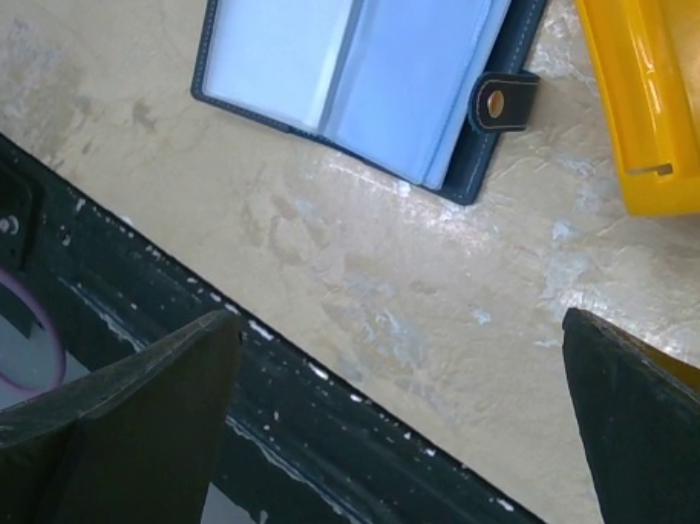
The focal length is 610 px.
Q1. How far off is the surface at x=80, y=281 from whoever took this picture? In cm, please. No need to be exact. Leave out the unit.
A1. 43

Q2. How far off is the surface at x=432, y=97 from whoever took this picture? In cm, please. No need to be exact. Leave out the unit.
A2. 25

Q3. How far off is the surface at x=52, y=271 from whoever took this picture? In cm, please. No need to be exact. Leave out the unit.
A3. 44

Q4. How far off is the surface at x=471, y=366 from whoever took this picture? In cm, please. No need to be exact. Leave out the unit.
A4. 28

